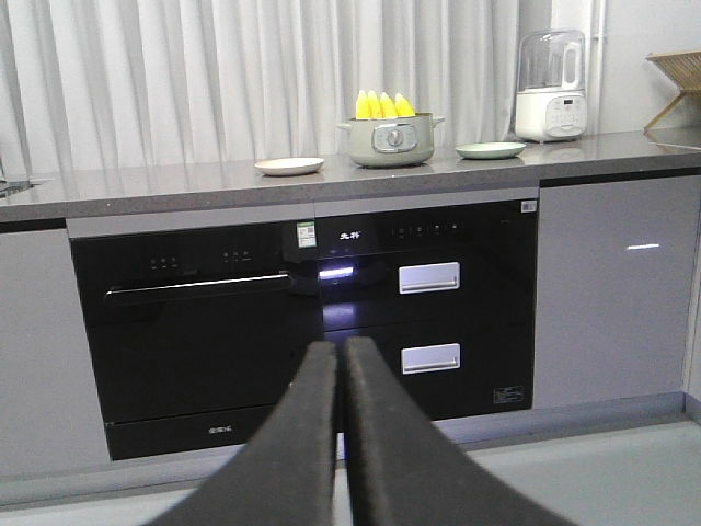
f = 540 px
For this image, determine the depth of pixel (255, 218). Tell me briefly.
Depth: 1.3 m.
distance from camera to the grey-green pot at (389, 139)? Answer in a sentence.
That's 1.4 m.
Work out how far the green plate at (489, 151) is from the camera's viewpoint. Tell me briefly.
1.5 m or so.
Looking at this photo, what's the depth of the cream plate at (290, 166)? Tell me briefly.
About 1.5 m.
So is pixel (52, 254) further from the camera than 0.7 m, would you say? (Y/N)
Y
